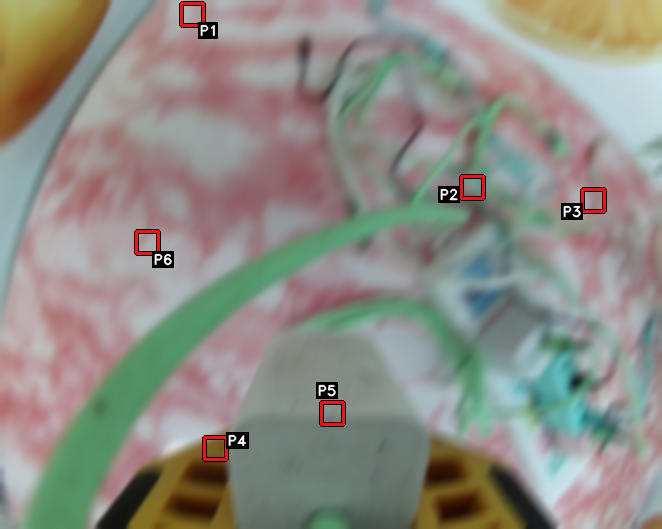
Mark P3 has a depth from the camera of 0.309 m.
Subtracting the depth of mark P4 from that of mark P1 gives 0.172 m.
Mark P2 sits 0.271 m from the camera.
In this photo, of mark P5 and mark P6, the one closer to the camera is mark P5.
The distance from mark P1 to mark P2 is 0.306 m.
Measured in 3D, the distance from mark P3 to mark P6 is 0.458 m.
